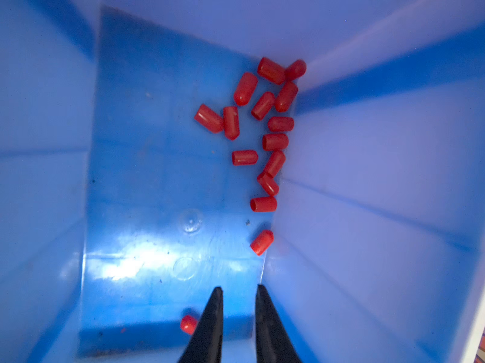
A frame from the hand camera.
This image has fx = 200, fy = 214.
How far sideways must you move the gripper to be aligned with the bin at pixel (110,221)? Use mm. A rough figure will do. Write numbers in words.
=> Ninety millimetres left.
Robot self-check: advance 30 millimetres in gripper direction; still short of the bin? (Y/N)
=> Y.
